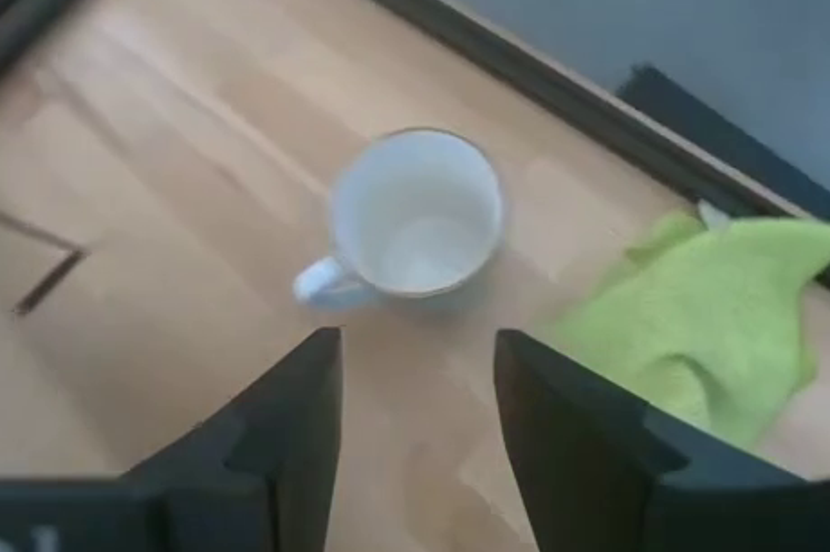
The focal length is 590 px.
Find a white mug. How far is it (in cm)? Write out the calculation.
Position in the image: (414, 224)
Edges: (383, 296), (451, 133)
Size in the image = √((451 − 383)² + (296 − 133)²) = 177 px
Real size ≈ 9.4 cm
Distance from the camera = focal length × real size / size in the image = 590 × 9.4 / 177 = 31.3 cm
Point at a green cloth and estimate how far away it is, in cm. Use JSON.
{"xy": [708, 312], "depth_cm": 33.0}
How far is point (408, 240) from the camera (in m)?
0.304
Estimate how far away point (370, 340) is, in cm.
40.9
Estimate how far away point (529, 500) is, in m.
0.090
